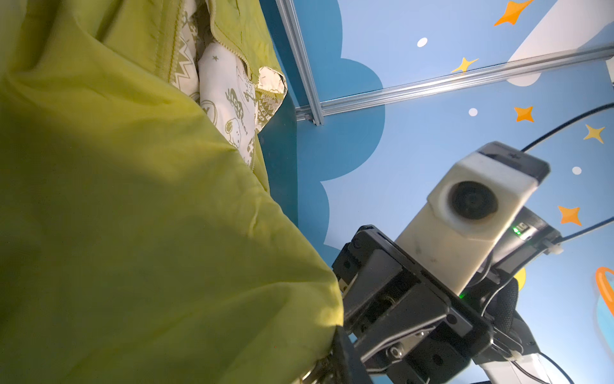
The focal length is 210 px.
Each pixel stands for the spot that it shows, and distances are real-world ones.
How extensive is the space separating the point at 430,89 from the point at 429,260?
77.4cm

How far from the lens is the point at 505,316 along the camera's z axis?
19.2cm

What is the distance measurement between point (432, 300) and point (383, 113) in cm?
74.2

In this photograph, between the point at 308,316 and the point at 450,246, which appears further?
the point at 450,246

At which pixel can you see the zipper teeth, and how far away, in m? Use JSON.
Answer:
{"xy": [175, 50], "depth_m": 0.155}

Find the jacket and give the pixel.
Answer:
(133, 199)

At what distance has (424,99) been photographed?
0.72 meters

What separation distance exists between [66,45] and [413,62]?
0.77 m

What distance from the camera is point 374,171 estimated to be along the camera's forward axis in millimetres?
723

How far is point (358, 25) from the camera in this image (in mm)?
534

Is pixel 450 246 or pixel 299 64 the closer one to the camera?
pixel 450 246

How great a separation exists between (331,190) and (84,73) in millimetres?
661

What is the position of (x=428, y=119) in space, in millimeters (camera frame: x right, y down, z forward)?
(415, -280, 712)

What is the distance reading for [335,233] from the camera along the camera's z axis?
0.72 metres

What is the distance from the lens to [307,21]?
20.37 inches

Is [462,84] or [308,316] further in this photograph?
[462,84]

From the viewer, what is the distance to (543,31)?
57.4 cm

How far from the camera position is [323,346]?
3.15 inches

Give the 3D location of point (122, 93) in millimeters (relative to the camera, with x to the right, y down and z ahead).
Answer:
(-106, -64, 125)
